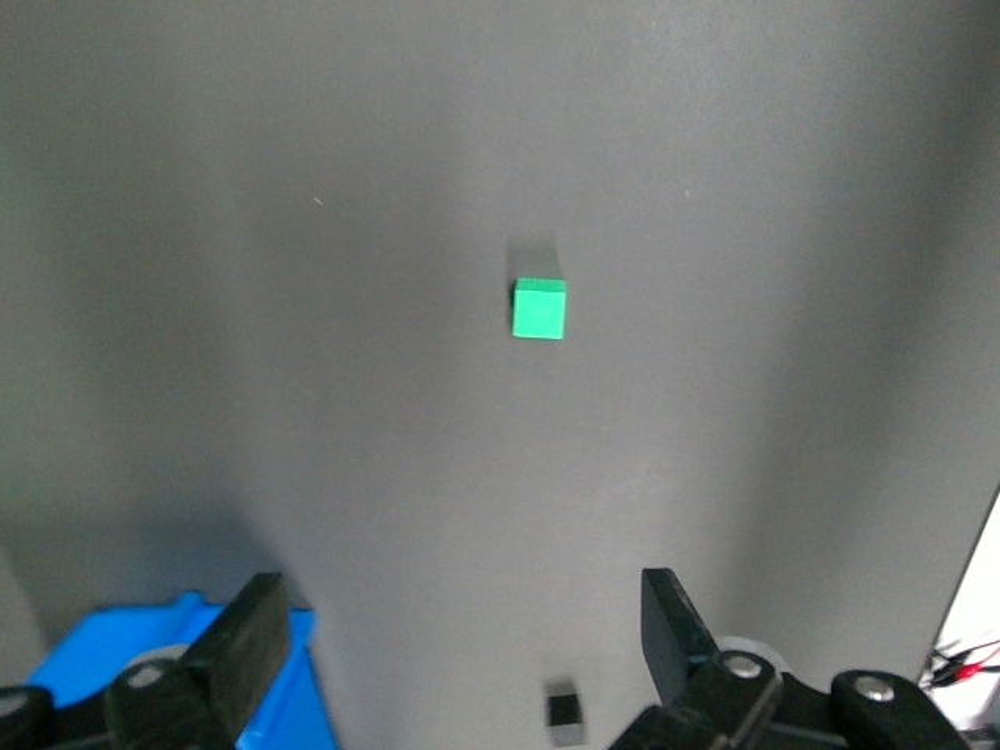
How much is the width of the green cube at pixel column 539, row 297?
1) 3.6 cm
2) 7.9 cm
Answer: 1
